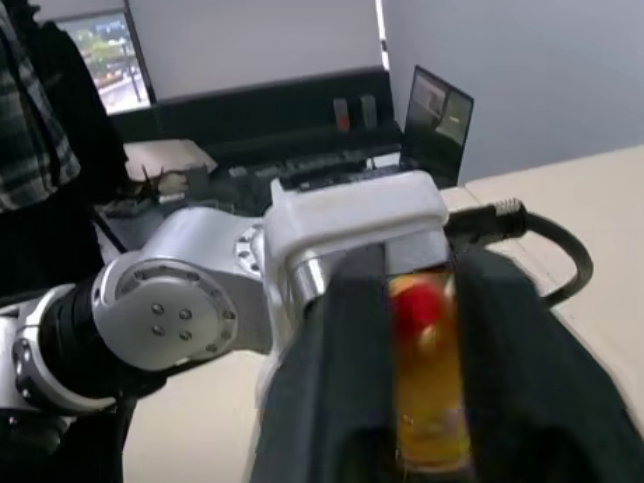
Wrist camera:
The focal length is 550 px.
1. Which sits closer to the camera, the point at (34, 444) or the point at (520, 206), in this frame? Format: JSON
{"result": "point at (520, 206)"}
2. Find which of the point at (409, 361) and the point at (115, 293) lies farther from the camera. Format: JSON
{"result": "point at (115, 293)"}
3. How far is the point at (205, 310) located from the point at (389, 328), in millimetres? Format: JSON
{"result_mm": 183}
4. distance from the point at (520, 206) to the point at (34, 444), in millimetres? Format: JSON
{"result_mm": 266}
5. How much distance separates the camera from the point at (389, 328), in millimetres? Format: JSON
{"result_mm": 72}
